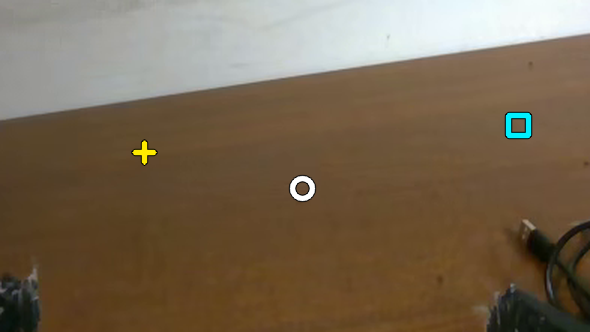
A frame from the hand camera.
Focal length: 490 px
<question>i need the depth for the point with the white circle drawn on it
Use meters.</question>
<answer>0.415 metres.</answer>
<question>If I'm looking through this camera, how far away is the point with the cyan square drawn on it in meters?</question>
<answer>The camera is 0.457 metres from the point with the cyan square drawn on it.</answer>
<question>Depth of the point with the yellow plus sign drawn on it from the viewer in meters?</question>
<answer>About 0.500 metres from the camera.</answer>
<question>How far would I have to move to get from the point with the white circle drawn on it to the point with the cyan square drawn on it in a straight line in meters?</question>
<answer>I'd say 0.212 metres.</answer>
